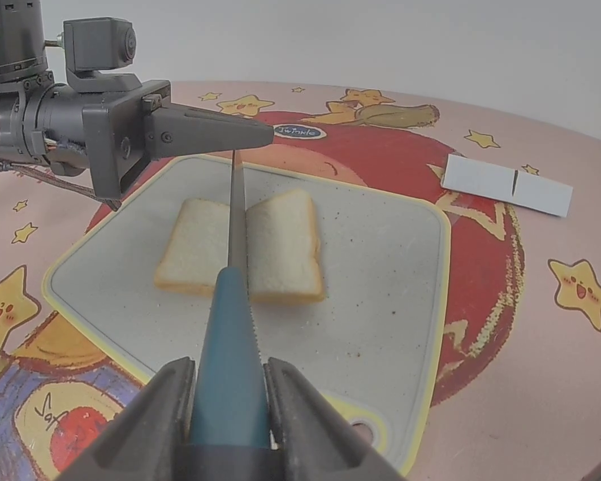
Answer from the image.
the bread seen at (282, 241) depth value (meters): 0.189
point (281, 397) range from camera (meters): 0.075
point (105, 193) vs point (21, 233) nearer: point (105, 193)
